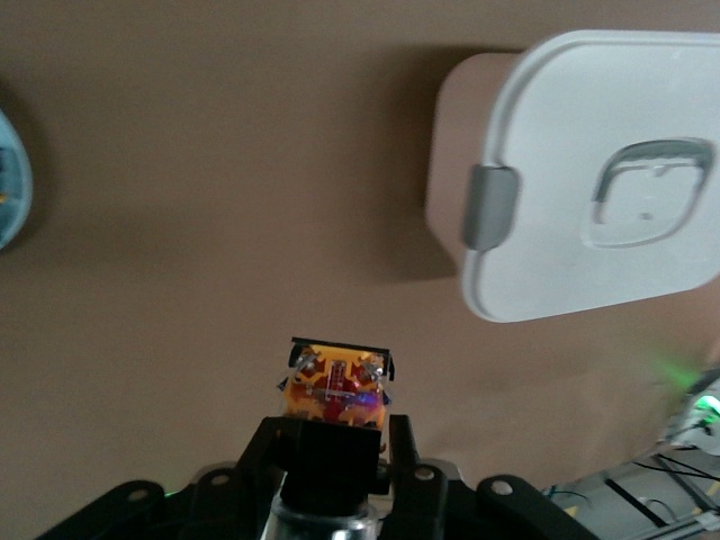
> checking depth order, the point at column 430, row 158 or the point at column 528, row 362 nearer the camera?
the point at column 430, row 158
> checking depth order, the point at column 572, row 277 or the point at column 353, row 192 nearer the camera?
the point at column 572, row 277
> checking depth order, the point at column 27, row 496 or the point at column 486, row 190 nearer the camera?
the point at column 486, row 190
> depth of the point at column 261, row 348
approx. 50.8 centimeters
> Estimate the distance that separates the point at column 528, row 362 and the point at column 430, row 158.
approx. 39.7 centimeters
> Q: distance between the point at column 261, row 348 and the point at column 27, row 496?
approx. 32.7 centimeters
